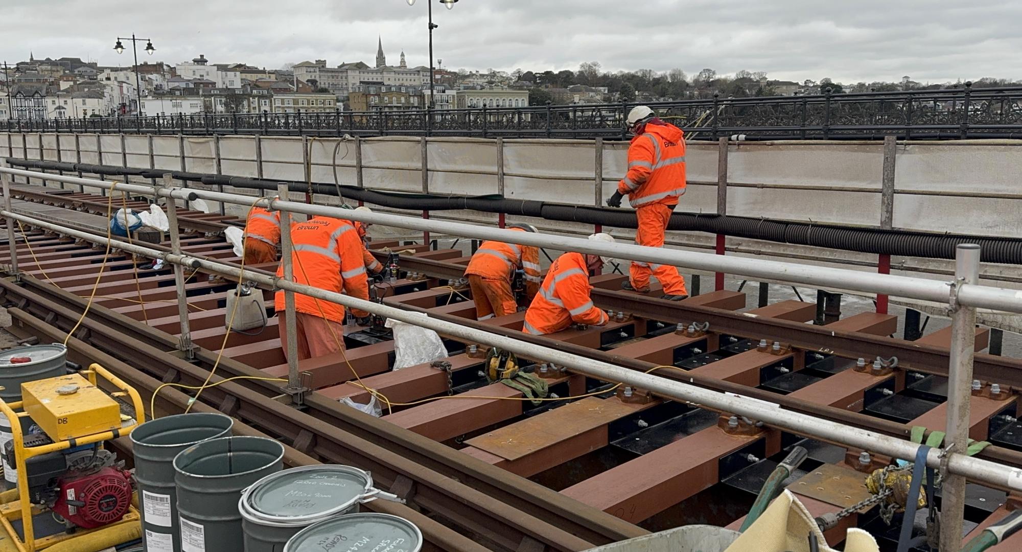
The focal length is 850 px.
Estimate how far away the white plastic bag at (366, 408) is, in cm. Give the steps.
Edges: (340, 398), (382, 415)
Real span ≈ 29.0 cm
Span in the image = √((382 - 340)² + (415 - 398)²) = 45 px
Depth = focal length × real span / span in the image = 850 × 29.0 / 45 = 547.8 cm
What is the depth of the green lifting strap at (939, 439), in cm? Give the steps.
Edges: (910, 432), (984, 449)
Real span ≈ 22.2 cm
Span in the image = √((984 - 910)² + (449 - 432)²) = 76 px
Depth = focal length × real span / span in the image = 850 × 22.2 / 76 = 248.3 cm
